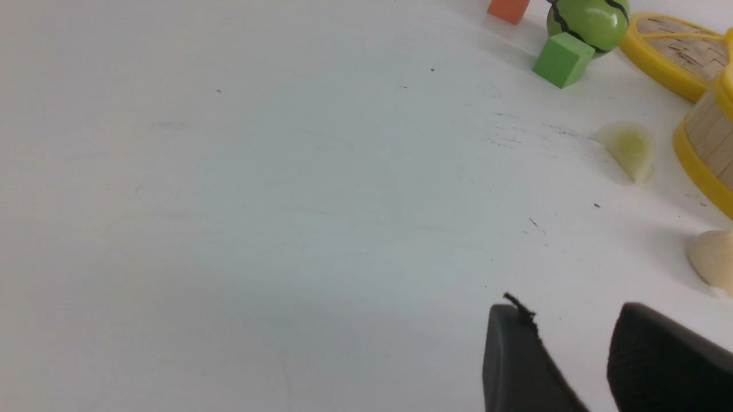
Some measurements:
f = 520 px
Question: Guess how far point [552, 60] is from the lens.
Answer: ~18.8 inches

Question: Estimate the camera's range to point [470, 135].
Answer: ~15.1 inches

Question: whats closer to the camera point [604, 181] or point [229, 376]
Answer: point [229, 376]

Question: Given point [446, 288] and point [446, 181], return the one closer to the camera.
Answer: point [446, 288]

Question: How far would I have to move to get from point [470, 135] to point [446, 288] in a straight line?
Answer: ~6.1 inches

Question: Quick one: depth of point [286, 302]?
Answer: ~9.3 inches

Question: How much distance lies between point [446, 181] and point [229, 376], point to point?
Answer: ~7.4 inches

